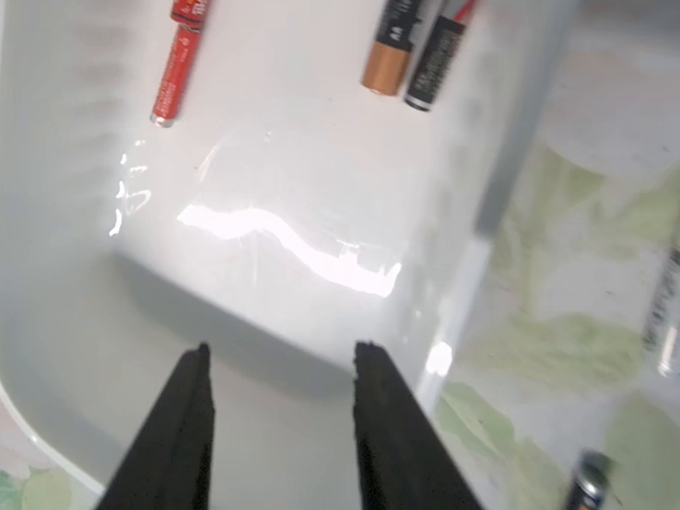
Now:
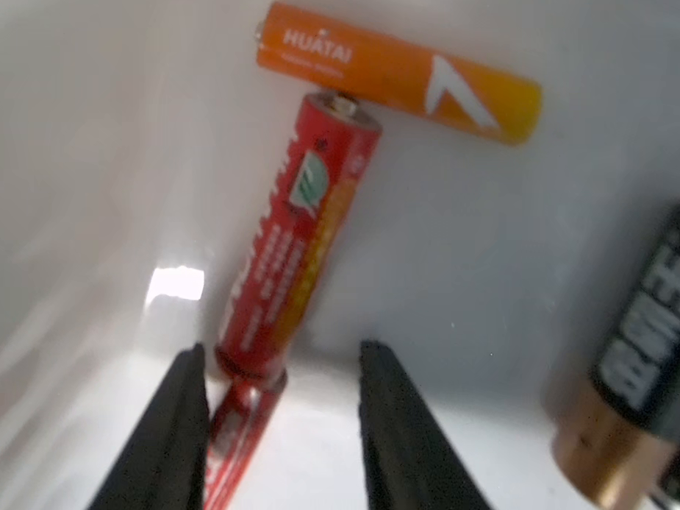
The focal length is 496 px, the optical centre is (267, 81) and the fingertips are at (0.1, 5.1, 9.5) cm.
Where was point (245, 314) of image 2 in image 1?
out of view
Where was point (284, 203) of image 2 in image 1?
out of view
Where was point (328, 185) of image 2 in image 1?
out of view
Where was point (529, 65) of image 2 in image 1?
out of view
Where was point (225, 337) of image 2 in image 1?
[172, 5]
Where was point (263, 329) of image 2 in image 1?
out of view
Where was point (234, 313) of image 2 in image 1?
out of view
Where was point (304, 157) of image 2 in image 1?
out of view
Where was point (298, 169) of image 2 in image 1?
out of view
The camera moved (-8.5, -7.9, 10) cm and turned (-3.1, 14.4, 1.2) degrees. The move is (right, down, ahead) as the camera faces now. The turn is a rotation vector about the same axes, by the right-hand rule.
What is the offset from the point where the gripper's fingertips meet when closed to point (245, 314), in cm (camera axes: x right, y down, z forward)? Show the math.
Same point in image 1: out of view, so can't triangulate
Depth ≈ 8.9 cm
Right of the camera ≈ -0.4 cm
Down from the camera ≈ 3.9 cm
Offset = (right, down, depth) - fingertips = (-0.4, 3.9, 8.9) - (0.1, 5.1, 9.5) = (-0.5, -1.2, -0.6) cm
Would the fingertips close on that exact spot? maybe
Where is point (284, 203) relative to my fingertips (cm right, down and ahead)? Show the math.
Same point in image 1: out of view, so can't triangulate
Depth ≈ 8.5 cm
Right of the camera ≈ 0.3 cm
Down from the camera ≈ 1.9 cm
Offset = (right, down, depth) - fingertips = (0.3, 1.9, 8.5) - (0.1, 5.1, 9.5) = (0.2, -3.2, -1.0) cm
Would the fingertips close on that exact spot? no
